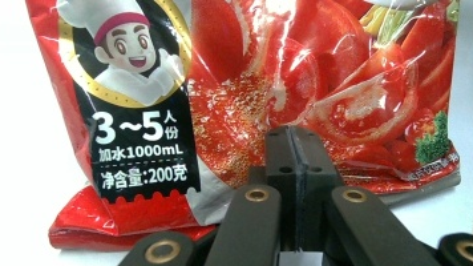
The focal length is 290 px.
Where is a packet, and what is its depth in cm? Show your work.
Position in the image: (181, 75)
Endpoints: (67, 125), (447, 125)
Apparent size = 447 - 67 = 380 px
Actual size: about 13.7 cm
Depth = focal length * actual size / apparent size = 290 * 13.7 / 380 = 10.5 cm
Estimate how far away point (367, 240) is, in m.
0.06
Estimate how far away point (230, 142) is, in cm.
9.7
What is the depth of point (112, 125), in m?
0.09
